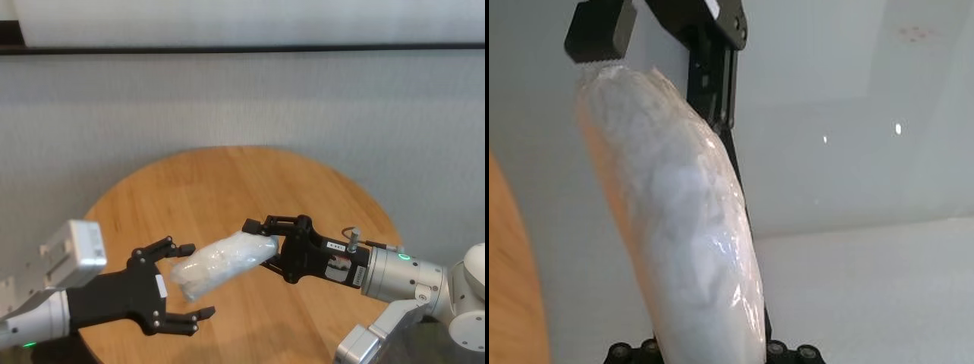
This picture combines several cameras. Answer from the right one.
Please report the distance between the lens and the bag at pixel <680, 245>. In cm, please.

The bag at pixel <680, 245> sits about 13.2 centimeters away.

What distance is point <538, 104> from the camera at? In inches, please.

Roughly 42.7 inches.

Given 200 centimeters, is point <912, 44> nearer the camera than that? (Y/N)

Y

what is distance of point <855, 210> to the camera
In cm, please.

82.1 centimeters or so.

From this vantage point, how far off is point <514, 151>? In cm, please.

96.9 centimeters.

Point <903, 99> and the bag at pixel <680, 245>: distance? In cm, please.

Roughly 100.6 centimeters.

